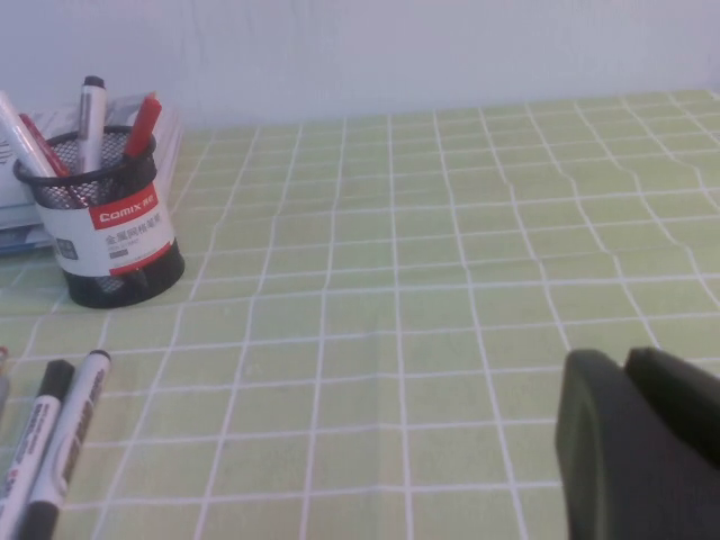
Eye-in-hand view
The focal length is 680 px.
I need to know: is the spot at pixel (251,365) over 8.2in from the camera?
yes
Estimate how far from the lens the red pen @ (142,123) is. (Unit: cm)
The red pen @ (142,123) sits 46.3cm from the camera.
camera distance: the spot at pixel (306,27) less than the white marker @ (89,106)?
no
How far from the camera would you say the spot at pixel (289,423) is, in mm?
The spot at pixel (289,423) lies at roughly 361mm from the camera.
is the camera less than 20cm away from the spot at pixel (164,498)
no
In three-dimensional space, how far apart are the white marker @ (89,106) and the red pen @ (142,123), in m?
The distance from the white marker @ (89,106) to the red pen @ (142,123) is 0.041m.
